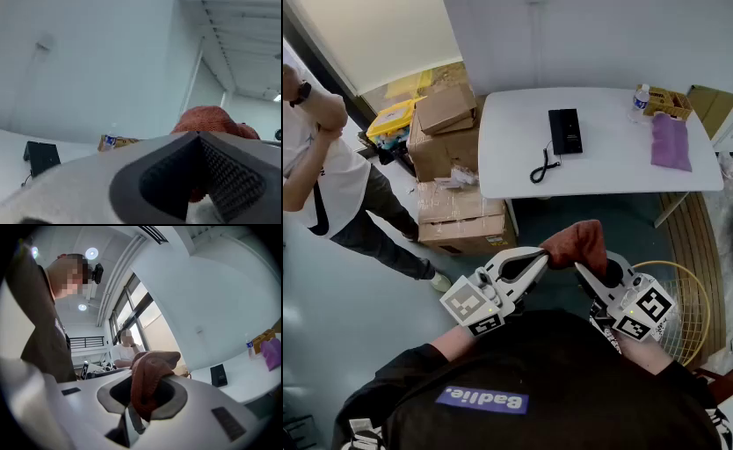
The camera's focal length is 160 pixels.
depth check: the spot at x=53, y=27 beyond the spot at x=121, y=73? Reply YES or NO. -> NO
What's the camera depth reading for the spot at x=250, y=73, in metres? No need to be exact. Digits only. -> 3.3
In three-dimensional space, how far apart are the spot at x=250, y=73 and the spot at x=259, y=25, in metres? No need to be exact. Digits only. -> 2.2
